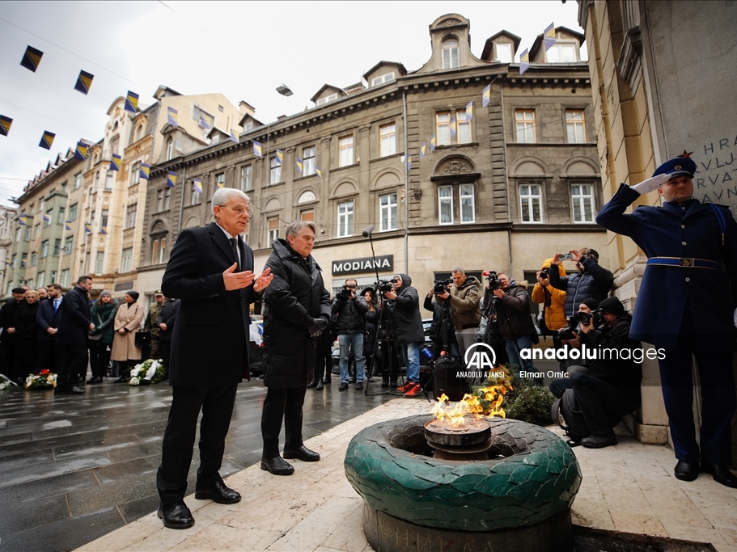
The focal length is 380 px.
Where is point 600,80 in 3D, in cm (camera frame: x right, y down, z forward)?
(320, -269, 514)

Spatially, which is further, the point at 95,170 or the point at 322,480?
the point at 95,170

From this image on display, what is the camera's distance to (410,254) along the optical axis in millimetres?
16540

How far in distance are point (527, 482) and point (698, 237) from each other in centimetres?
231

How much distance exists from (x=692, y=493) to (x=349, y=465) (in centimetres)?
215

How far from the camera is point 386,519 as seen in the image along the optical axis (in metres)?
1.73

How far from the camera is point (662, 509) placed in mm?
2066

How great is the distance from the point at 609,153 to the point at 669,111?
1.64 meters

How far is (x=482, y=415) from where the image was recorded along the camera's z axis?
2390 mm

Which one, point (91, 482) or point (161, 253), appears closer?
point (91, 482)

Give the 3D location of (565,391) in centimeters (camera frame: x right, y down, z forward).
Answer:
(184, 107, 349)

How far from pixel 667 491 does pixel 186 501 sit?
3.02 meters

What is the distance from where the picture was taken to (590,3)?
17.8 feet

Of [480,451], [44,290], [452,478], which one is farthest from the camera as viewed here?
[44,290]

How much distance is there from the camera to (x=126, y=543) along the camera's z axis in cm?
197

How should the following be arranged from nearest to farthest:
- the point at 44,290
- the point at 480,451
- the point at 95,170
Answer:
the point at 480,451 < the point at 44,290 < the point at 95,170

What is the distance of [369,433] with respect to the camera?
2.08m

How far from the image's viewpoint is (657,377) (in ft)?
10.5

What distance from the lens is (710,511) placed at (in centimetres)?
202

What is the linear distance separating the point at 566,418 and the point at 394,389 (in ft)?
12.2

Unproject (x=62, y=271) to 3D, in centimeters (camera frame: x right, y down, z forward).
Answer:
(-2576, -41, 3379)

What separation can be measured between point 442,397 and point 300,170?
60.1 feet
